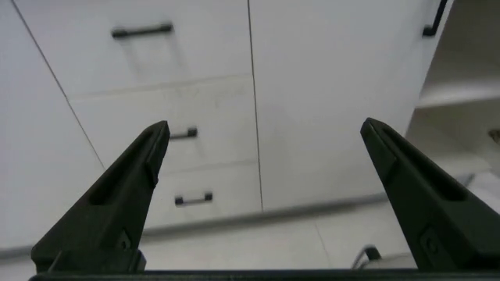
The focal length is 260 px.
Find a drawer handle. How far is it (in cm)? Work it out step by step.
Pixel: (120, 33)
Opposite edges: (112, 34), (172, 28)
Span in pixels = sqrt((172 - 112)^2 + (34 - 28)^2) = 60 px
True span ≈ 10.1 cm
Distance from the camera = focal length * true span / span in pixels = 260 * 10.1 / 60 = 43.8 cm
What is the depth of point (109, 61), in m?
0.471
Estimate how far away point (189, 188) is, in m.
0.673
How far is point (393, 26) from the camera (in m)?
0.498
